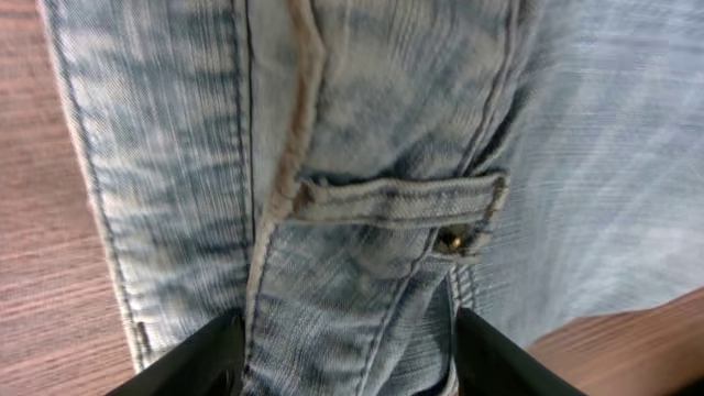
the point at (131, 322) depth value ... 11.0 cm
proximity winner the point at (282, 339) vs the point at (90, 195) ... the point at (90, 195)
the point at (285, 107) / the point at (90, 195) distance ... 5.6 cm
the point at (285, 107) range from camera ... 9.0 cm
more remote of the point at (451, 315) and the point at (94, 318) ... the point at (451, 315)
camera-to-point at (595, 371) distance ... 26.0 cm
the point at (595, 371) distance from the point at (131, 322) ... 30.3 cm
